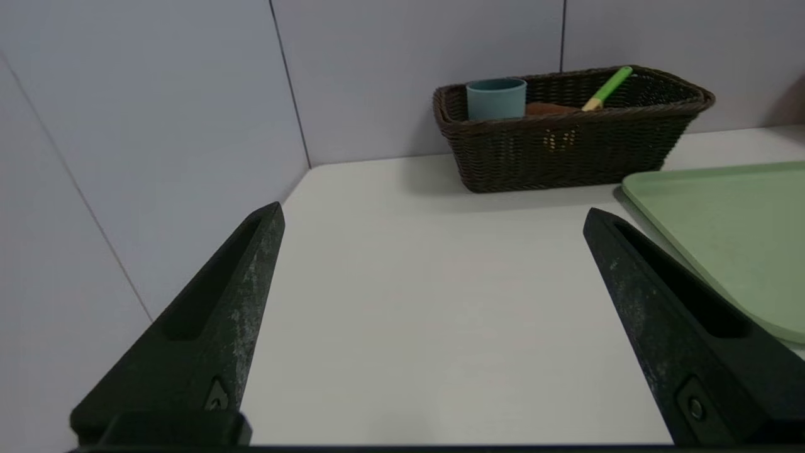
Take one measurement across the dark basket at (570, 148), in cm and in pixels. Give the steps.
Real size: about 26.1 cm
Edge pixels: (447, 143), (698, 115)
Size in pixels = sqrt((698 - 447)^2 + (143 - 115)^2) = 253 px
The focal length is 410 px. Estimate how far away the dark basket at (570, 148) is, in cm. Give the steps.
Distance = focal length * real size / size in pixels = 410 * 26.1 / 253 = 42.3 cm
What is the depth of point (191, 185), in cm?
39.7
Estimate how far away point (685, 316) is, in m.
0.078
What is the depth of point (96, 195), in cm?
29.6
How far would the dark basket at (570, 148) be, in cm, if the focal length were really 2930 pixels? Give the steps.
Distance = focal length * real size / size in pixels = 2930 * 26.1 / 253 = 302.3 cm
